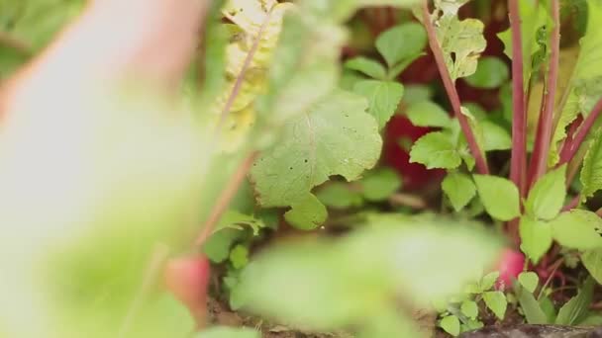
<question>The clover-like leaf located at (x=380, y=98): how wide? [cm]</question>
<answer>Best guess: 2.9 cm.</answer>
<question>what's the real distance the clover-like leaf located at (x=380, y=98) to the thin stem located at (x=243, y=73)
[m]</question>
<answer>approx 0.146 m</answer>
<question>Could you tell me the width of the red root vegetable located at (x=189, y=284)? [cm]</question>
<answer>Around 2.4 cm, I'd say.</answer>
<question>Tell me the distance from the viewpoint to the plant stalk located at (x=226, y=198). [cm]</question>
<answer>Depth: 62.2 cm.</answer>
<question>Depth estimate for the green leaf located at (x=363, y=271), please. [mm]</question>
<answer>The depth is 401 mm.</answer>
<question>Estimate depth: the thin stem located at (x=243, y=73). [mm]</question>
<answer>Roughly 752 mm from the viewpoint.</answer>
